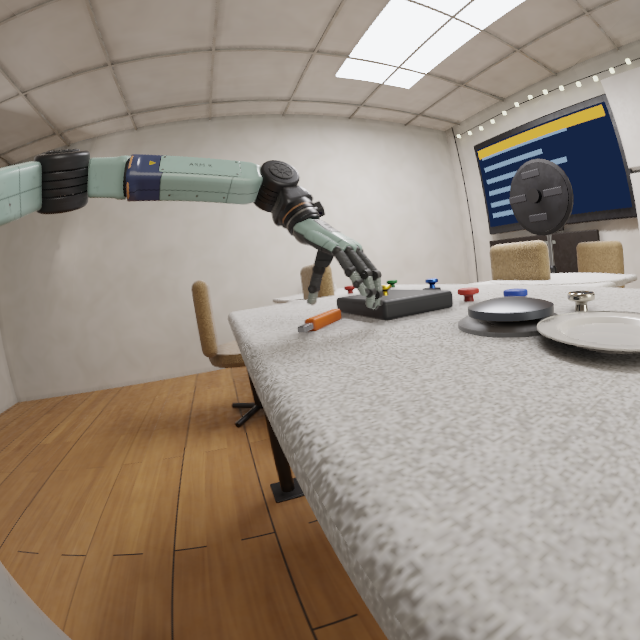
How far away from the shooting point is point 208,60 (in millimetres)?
1998

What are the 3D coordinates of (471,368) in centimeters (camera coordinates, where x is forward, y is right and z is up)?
(24.0, 12.6, -4.0)

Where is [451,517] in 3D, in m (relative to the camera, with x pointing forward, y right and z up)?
(0.092, 0.048, -0.072)

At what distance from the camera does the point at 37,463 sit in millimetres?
1325

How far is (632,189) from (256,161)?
13.200 feet

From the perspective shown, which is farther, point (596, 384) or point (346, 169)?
point (346, 169)

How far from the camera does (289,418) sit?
21.4 cm

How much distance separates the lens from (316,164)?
11.540ft

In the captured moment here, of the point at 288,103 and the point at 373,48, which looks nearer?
the point at 373,48

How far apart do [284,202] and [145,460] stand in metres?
1.707

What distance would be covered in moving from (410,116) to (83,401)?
5.323 meters

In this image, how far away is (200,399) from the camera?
97.24 inches

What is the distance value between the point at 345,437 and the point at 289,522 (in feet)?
3.602

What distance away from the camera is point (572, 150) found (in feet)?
7.214

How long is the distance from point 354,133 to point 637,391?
431.0cm

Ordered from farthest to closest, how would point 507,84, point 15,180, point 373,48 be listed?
point 507,84 > point 373,48 > point 15,180

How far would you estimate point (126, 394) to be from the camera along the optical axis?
107.79 inches

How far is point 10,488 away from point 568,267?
5.081 m

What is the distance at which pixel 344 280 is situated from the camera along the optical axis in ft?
12.363

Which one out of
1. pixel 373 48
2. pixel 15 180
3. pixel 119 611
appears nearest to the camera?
pixel 15 180

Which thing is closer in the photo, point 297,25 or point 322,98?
point 297,25

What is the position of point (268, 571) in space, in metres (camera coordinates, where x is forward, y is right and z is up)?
(0.770, -0.163, -0.798)

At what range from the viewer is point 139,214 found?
115.48 inches
